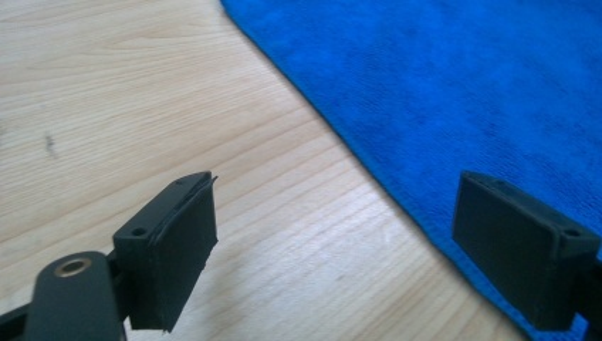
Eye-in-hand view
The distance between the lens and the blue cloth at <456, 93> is 18 cm.
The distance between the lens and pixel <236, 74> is 18 cm.
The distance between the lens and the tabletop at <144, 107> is 16 cm.
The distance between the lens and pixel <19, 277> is 11 cm.
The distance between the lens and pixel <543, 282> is 7 cm.
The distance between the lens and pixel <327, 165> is 15 cm.
